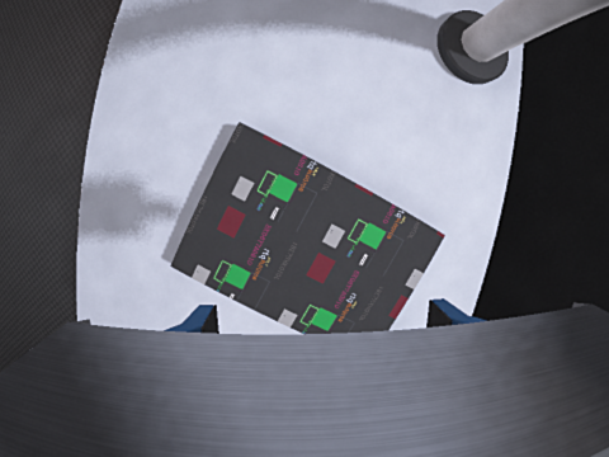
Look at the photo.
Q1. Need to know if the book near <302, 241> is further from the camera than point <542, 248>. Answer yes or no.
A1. no

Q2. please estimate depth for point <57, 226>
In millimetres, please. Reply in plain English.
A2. Point <57, 226> appears at a camera distance of 1032 mm.

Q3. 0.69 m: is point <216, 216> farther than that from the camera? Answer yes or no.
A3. no

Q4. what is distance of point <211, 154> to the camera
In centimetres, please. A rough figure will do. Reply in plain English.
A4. In camera coordinates, point <211, 154> has a depth of 36 cm.

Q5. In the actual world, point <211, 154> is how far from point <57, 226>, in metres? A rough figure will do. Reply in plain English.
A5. The real-world distance between point <211, 154> and point <57, 226> is approximately 1.04 m.

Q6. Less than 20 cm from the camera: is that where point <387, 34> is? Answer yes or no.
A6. no

